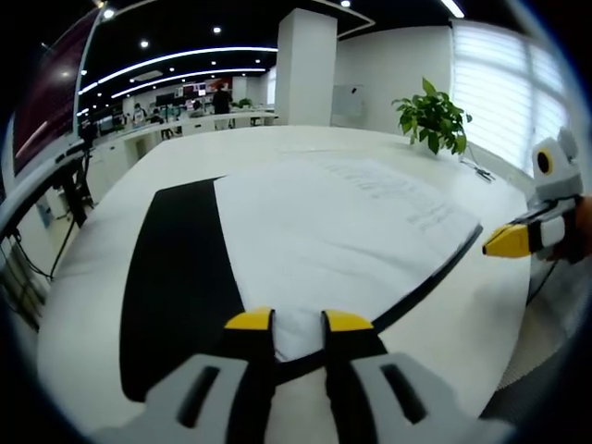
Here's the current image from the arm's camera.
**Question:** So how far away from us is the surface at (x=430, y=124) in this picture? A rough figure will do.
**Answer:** 621 millimeters

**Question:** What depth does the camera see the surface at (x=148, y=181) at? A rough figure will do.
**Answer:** 314 millimeters

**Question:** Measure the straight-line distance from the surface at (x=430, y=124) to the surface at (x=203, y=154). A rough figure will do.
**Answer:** 884 millimeters

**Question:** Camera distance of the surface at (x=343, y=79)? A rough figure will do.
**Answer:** 2969 millimeters

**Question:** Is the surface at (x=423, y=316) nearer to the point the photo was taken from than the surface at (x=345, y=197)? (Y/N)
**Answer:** Y

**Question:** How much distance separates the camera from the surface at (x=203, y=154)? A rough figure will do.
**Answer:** 470 millimeters

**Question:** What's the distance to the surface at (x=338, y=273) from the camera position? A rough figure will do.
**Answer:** 151 millimeters

